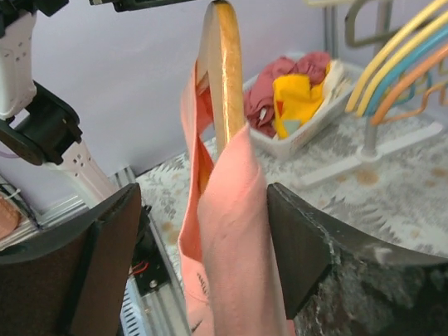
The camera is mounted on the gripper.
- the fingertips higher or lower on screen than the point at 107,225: higher
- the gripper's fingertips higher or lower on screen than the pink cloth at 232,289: higher
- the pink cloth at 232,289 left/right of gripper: right
